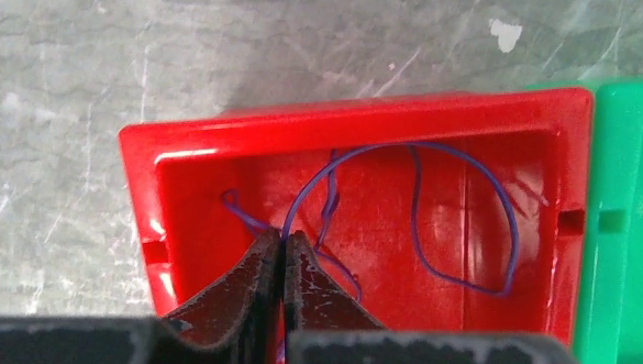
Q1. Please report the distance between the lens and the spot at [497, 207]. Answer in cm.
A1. 18.5 centimetres

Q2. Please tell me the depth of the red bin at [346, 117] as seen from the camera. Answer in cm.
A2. 11.9 centimetres

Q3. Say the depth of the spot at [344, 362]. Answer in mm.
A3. 32 millimetres

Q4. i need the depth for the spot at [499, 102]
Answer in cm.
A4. 11.7 centimetres

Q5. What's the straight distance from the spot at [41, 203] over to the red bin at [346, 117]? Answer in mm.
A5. 164 millimetres

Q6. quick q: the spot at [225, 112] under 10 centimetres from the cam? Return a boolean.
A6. false

